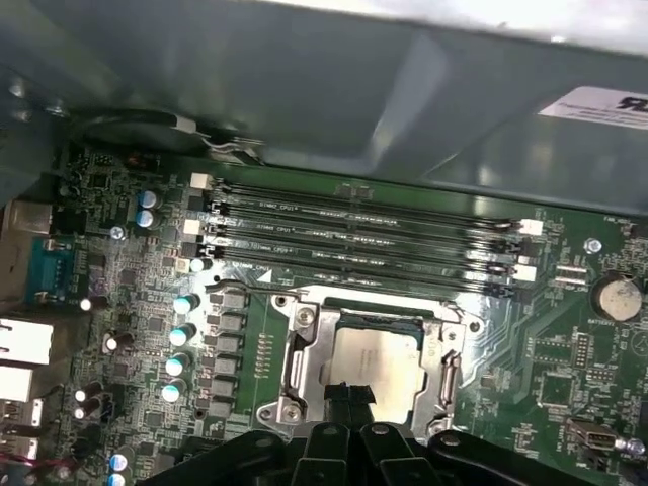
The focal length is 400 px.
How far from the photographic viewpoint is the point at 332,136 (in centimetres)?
15.0

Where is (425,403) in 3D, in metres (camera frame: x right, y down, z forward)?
(0.048, 0.074, 0.190)

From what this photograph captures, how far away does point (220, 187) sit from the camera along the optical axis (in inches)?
7.23

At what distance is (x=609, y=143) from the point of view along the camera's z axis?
10.5 cm

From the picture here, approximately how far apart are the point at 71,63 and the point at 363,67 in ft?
0.265

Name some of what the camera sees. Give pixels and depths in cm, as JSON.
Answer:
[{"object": "metal-framed socket", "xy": [302, 368], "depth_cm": 19.1}, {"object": "cpu", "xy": [377, 356], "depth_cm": 18.8}]

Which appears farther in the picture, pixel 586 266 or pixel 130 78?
pixel 586 266

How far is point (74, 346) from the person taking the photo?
186 mm

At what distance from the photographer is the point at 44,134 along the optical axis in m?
0.143

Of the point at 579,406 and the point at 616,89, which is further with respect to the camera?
the point at 579,406

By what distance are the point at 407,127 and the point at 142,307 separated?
0.497 ft

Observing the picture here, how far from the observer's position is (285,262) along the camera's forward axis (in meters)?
0.195

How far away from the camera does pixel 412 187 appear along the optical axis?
0.637 ft

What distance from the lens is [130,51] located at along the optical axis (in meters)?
0.098

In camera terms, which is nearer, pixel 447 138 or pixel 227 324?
pixel 447 138

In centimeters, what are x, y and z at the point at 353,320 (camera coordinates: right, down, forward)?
(1.4, 3.5, 19.1)

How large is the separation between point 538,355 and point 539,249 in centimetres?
5.3

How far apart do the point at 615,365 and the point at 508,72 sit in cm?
18.8
